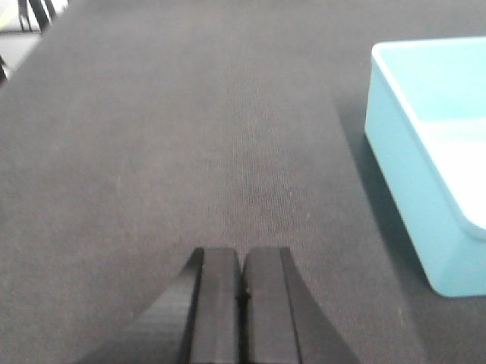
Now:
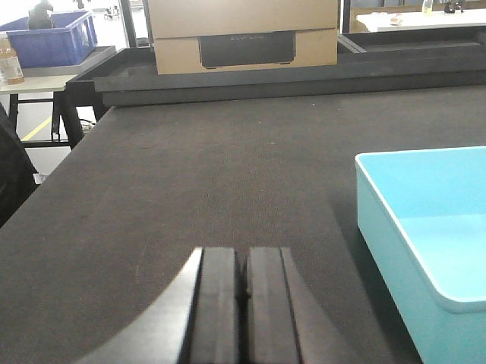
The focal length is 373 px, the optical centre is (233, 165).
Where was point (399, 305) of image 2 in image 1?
[406, 221]
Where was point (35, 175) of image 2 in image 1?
[4, 68]
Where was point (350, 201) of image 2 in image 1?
[357, 102]
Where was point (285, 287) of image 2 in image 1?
on the gripper
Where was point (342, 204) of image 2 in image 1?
[348, 105]
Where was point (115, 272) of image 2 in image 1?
[94, 184]
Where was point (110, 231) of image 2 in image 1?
[86, 137]
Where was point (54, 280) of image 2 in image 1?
[26, 192]
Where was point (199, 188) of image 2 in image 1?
[185, 86]
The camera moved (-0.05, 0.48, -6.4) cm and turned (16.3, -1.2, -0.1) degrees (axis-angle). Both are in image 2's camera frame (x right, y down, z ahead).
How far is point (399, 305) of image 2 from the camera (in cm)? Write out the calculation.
Match in image 1: (406, 221)
Lens distortion: small
Without the rotation = (406, 221) rotated by (-16.3, 1.2, 0.1) degrees = (432, 339)
Parallax in y = 339 - 305 = 34 px
Pixels from centre = 339 - 165 = 174 px
Depth = (focal length · move down - pixels from centre · move ahead) / parallax = (373 · 0.48 - 174 · (-6.4)) / 34 = (179.04 - (-1113.6)) / 34 = 1292.64 / 34 = 38.0 cm
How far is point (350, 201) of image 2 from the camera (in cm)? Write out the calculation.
Match in image 1: (357, 102)
Lens distortion: small
Without the rotation = (357, 102) rotated by (-16.3, 1.2, 0.1) degrees = (365, 209)
Parallax in x = 365 - 350 = 15 px
Pixels from centre = 365 - 233 = 132 px
Depth = (focal length · move right - pixels from centre · move ahead) / parallax = (373 · (-0.05) - 132 · (-6.4)) / 15 = (-18.65 - (-844.8)) / 15 = 826.15 / 15 = 55.1 cm
